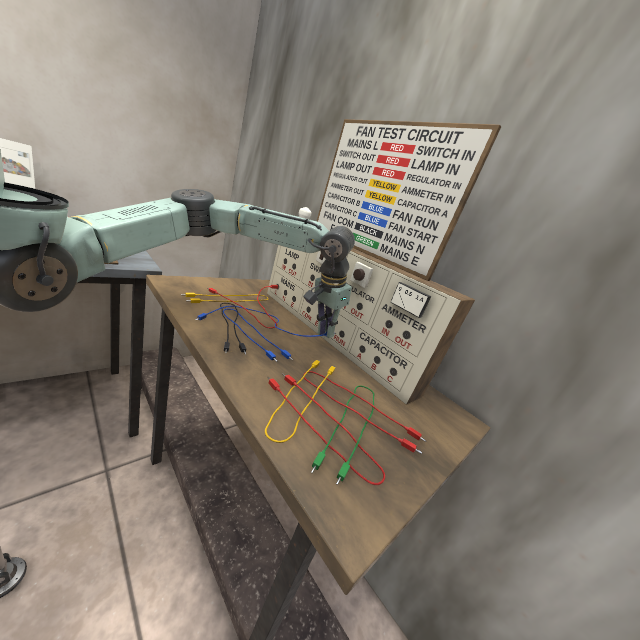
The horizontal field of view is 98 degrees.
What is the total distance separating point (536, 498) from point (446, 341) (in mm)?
430

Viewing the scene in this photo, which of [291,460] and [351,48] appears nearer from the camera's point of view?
[291,460]

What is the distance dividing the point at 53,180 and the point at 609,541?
206.7 cm

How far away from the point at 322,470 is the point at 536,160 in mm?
786

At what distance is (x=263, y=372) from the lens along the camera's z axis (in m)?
0.646

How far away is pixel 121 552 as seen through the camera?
93.1cm

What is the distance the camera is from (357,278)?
0.749 metres

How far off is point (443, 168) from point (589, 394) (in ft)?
1.911

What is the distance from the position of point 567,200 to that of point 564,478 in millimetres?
607

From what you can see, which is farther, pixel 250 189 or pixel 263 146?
pixel 250 189

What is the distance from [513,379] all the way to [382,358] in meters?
0.314

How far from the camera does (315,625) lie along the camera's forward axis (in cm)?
83.4

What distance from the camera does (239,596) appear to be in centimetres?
84.3

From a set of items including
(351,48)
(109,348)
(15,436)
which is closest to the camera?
(351,48)

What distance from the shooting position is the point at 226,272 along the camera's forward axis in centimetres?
173.5

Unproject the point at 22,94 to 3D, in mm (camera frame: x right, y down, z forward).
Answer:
(-1069, -810, 996)

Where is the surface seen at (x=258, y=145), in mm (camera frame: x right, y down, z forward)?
(-309, -877, 1393)

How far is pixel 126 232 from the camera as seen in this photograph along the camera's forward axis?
1.685 ft

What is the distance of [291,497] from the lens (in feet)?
1.349

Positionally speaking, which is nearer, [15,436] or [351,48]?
[351,48]

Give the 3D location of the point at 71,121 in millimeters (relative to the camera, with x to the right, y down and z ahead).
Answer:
(-985, -787, 1099)

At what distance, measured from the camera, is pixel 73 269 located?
1.442 feet

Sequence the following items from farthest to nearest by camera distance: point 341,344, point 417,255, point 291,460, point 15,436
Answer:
point 15,436 > point 341,344 > point 417,255 > point 291,460
